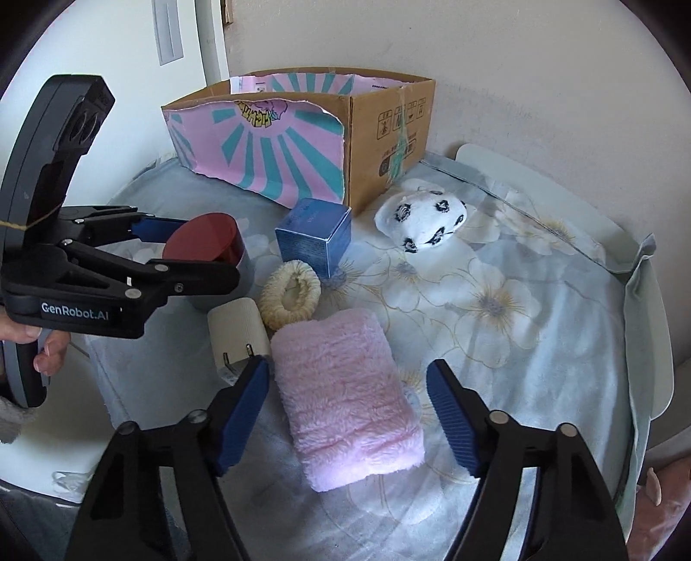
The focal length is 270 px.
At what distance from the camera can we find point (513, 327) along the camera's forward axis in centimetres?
14.4

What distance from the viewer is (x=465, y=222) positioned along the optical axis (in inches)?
8.04

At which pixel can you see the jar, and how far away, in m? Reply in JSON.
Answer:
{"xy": [203, 244], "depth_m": 0.136}

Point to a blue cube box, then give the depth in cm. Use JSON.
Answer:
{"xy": [313, 237], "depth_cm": 15.1}

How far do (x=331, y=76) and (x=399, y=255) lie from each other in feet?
0.83

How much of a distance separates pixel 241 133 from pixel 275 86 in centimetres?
18.9

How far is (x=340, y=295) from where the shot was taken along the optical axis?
0.533ft

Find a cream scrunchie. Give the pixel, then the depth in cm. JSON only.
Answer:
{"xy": [292, 296], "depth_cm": 15.7}

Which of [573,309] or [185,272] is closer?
[185,272]

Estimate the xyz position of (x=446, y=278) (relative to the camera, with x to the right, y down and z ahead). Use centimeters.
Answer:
(6.7, -0.9, 16.8)

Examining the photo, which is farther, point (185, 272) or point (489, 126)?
point (489, 126)

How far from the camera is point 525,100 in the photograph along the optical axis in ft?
0.55

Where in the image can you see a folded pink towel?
[346,397]

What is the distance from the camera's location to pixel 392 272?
0.560 ft

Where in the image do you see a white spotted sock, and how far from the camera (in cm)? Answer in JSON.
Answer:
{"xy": [421, 218], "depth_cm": 16.1}

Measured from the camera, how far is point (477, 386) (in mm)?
127

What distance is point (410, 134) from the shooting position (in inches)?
8.29

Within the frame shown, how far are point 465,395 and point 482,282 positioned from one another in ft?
0.35

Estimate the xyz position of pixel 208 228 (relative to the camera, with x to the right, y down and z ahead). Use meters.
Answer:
(-0.083, -0.038, 0.143)

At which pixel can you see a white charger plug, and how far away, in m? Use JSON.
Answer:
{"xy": [238, 335], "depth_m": 0.119}

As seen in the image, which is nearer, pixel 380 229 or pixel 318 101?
pixel 318 101

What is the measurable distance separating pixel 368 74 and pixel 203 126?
0.624ft

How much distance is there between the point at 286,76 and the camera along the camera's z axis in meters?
0.26
